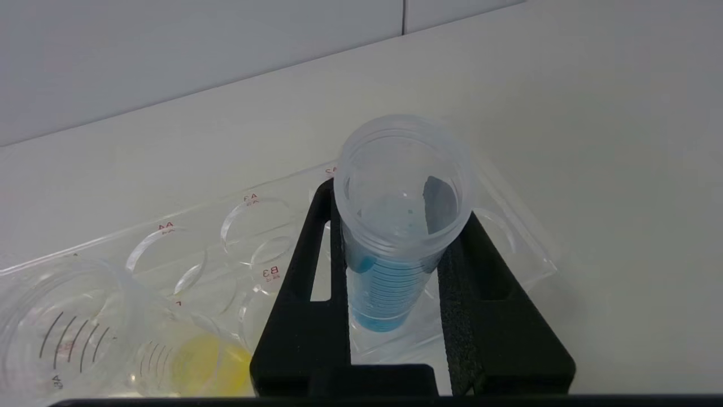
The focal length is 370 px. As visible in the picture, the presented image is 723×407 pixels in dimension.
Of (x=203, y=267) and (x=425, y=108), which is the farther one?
(x=425, y=108)

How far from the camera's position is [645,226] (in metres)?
0.225

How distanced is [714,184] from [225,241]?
1.063ft

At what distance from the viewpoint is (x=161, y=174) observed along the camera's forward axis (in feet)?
0.871

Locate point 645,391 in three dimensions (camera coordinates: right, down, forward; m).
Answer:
(0.139, 0.092, 0.175)

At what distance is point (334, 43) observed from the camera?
33.1 centimetres

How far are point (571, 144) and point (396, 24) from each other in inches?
7.41

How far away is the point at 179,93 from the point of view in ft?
1.022

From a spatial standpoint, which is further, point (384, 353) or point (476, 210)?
point (476, 210)

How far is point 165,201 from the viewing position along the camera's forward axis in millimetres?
252

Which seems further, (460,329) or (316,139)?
(316,139)

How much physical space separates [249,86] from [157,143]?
90mm

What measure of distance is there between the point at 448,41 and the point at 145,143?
280mm

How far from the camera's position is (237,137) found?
284mm

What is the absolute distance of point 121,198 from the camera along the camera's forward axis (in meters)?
0.256

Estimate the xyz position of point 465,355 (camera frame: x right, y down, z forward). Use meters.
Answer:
(0.022, 0.032, 0.075)

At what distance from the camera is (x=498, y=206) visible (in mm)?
237
